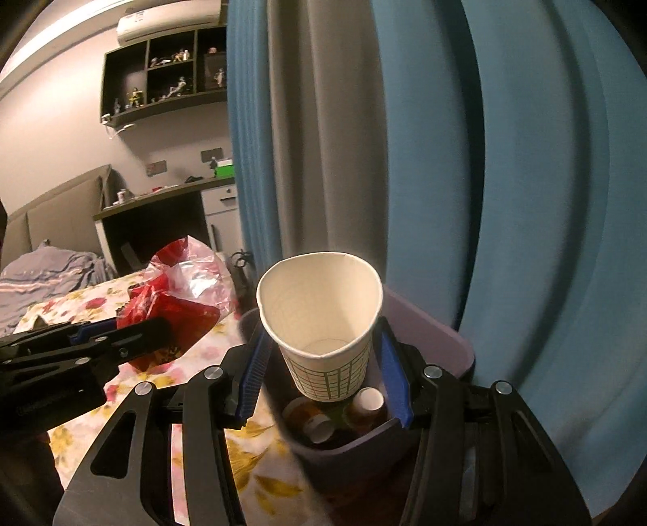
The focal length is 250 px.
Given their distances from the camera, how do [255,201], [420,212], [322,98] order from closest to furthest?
1. [420,212]
2. [322,98]
3. [255,201]

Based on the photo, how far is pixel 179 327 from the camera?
0.422 ft

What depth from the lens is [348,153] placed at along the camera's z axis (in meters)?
0.349

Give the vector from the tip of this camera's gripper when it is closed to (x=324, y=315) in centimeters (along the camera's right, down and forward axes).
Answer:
(0.1, -0.7, 1.5)

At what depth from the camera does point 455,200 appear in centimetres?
23.5

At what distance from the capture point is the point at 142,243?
4.695ft

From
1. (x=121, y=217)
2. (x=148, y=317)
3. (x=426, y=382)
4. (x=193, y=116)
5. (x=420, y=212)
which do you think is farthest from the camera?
(x=193, y=116)

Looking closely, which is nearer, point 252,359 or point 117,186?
point 252,359

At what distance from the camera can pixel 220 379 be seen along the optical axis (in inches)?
2.79

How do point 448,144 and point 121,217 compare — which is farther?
point 121,217

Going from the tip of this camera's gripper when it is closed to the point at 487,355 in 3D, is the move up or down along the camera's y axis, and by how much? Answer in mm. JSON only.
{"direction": "down", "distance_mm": 61}

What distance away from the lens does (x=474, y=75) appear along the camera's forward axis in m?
0.169

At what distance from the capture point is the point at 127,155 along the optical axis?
1346 mm

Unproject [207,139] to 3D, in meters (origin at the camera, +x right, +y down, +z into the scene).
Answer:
(-0.875, -0.962, 1.608)

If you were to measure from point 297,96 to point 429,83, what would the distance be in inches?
10.72

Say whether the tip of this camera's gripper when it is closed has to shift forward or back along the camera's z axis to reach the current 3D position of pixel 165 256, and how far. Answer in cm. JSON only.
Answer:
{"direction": "forward", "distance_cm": 2.9}

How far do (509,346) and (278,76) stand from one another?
536 mm

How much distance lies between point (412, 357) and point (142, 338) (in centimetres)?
13.0

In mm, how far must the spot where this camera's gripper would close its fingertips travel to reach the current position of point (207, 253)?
103

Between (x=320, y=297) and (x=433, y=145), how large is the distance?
21.3 cm

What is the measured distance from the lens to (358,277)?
0.432 feet

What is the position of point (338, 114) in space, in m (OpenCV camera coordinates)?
(0.026, -0.226, 0.328)

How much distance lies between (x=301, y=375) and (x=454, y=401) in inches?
3.18

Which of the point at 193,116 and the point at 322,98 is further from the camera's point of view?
the point at 193,116

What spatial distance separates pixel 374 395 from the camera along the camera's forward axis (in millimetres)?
430

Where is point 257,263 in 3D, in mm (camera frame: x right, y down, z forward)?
(-296, -10, 1146)

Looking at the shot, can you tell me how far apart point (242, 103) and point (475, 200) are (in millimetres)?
933
